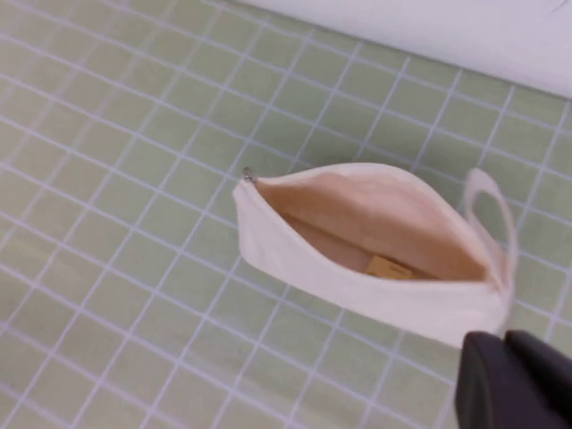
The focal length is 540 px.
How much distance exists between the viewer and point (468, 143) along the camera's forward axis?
0.479 metres

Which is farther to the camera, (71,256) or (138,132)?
(138,132)

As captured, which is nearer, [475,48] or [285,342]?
[285,342]

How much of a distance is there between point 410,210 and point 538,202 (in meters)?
0.133

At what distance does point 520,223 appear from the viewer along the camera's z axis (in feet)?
1.473

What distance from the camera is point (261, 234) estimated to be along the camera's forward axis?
380 millimetres

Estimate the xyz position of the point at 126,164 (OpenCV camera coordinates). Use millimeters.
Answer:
(-145, -57, 500)

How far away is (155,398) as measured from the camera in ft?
1.379

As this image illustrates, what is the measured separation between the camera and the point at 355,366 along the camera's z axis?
0.417m

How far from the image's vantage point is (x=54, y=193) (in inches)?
19.48

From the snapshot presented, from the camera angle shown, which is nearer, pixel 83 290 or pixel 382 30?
pixel 83 290

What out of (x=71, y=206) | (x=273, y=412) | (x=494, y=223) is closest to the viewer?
(x=273, y=412)

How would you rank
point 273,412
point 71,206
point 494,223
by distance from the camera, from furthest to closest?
1. point 71,206
2. point 494,223
3. point 273,412

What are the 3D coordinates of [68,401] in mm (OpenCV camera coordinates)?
(-168, 136, 425)

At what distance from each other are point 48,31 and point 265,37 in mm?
225

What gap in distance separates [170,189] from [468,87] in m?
0.287

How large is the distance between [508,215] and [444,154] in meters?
0.075

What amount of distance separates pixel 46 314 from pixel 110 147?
15.9 centimetres

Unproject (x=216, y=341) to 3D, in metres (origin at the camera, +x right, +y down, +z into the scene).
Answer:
(-0.054, 0.092, 0.433)

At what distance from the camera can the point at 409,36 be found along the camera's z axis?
51.3 cm

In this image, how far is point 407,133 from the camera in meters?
0.487

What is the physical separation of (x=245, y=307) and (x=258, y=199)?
116mm

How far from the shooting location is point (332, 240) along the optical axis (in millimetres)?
445
